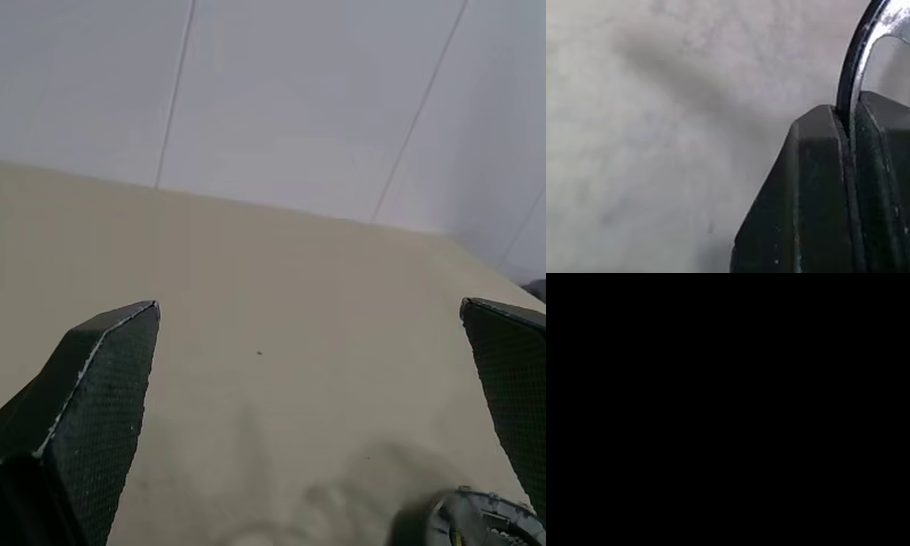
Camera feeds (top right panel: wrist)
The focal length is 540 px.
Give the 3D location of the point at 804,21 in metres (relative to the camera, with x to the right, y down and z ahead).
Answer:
(0.022, -0.033, 0.148)

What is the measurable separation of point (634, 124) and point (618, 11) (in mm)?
30

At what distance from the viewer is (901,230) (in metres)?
0.06

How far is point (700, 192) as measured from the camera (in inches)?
5.44

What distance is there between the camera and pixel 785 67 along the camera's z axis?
146mm

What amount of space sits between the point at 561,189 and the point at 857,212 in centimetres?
8.6

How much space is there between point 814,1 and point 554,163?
0.263ft

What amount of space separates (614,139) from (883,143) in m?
0.08

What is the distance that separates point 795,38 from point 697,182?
47 mm

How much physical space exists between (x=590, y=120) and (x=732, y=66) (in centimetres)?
3.9

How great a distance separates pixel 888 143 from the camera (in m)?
0.07

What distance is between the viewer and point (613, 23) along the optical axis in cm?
14.1

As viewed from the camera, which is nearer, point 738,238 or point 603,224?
point 738,238

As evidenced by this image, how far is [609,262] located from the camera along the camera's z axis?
132mm

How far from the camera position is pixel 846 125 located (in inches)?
3.51

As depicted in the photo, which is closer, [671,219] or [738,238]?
[738,238]

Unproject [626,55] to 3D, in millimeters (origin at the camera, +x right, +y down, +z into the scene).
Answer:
(-25, -21, 141)

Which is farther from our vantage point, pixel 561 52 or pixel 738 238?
pixel 561 52

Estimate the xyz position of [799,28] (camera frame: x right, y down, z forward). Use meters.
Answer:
(0.020, -0.030, 0.147)

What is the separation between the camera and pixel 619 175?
0.14m

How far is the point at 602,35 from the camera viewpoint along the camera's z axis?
0.461 ft
